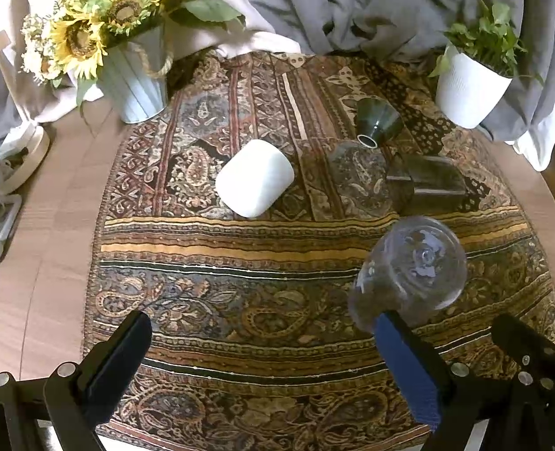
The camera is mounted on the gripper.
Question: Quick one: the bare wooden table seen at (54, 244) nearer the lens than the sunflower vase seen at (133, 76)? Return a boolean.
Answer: true

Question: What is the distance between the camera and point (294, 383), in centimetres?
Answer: 21.5cm.

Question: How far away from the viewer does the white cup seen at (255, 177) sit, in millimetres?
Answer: Maybe 271mm.

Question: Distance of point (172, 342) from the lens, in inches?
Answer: Approximately 9.0in.

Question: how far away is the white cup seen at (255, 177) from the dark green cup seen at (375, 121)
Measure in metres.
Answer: Somewhere around 0.204m.

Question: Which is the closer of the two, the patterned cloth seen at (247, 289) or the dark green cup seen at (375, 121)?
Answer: The patterned cloth is nearer the lens.

